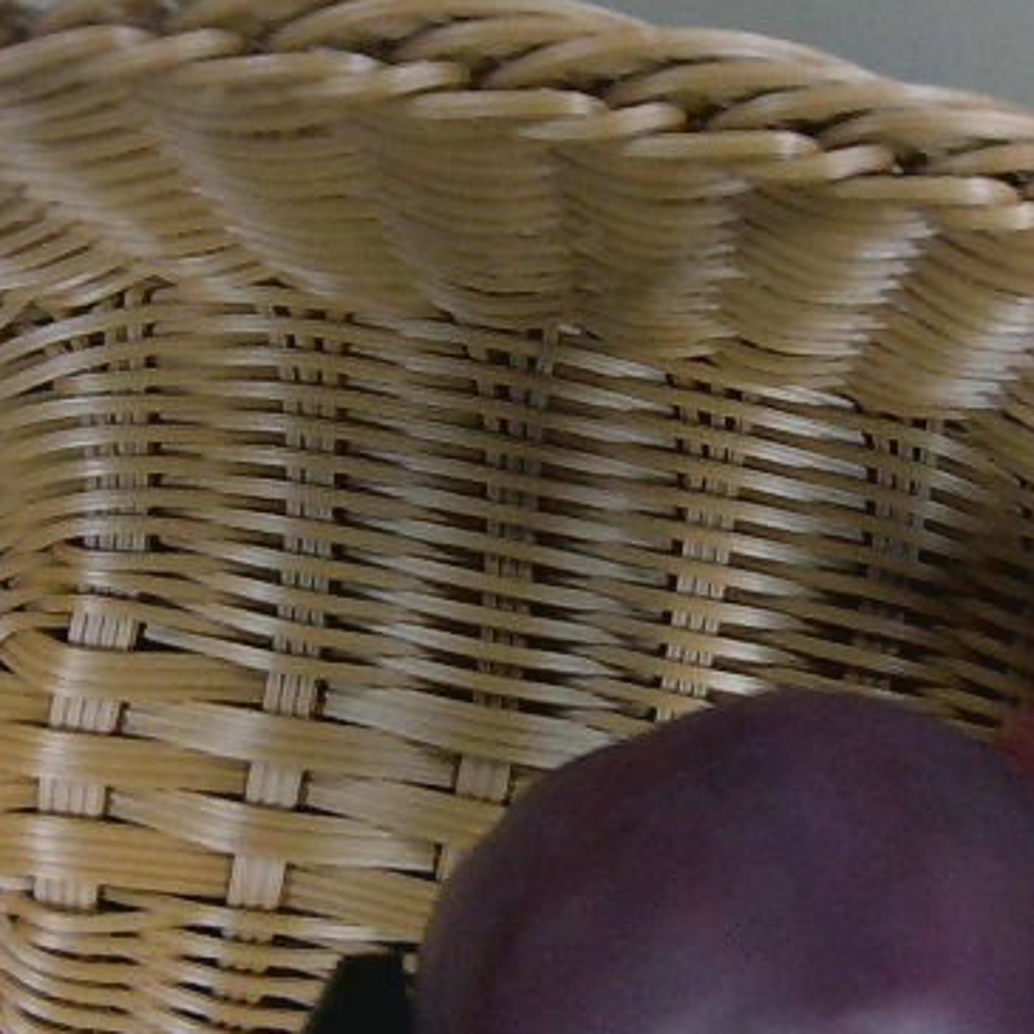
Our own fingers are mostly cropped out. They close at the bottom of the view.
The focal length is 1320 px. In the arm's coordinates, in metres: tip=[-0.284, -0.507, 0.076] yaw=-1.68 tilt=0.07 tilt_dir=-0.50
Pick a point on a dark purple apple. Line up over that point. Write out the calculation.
Dark purple apple: at (794, 956)
Where the gripper would land: (720, 833)
Offset right in the picture ≈ 0.000 m
Offset up in the picture ≈ 0.022 m (as if seen from straight overhead; perspective puts the point's pixel below the landing spot)
Picture right, in the arm's axes = (cos(yaw), sin(yaw)) = (cos(-1.68), sin(-1.68)) = (-0.109, -0.994)
Picture up, in the arm's axes = (-sin(yaw), cos(yaw)) = (0.994, -0.109)
Move = offset right × picture right + offset up × picture up = 0.000 × (-0.109, -0.994) + 0.022 × (0.994, -0.109) = (0.022, -0.002) m
New position = tip + move = (-0.284, -0.507) + (0.022, -0.002) = (-0.262, -0.509) m
Distance to move = √(0.022² + (-0.002)²) = 0.022 m
Lined up to begin with (within 0.02 m)? 0.022 ≥ 0.02, so no
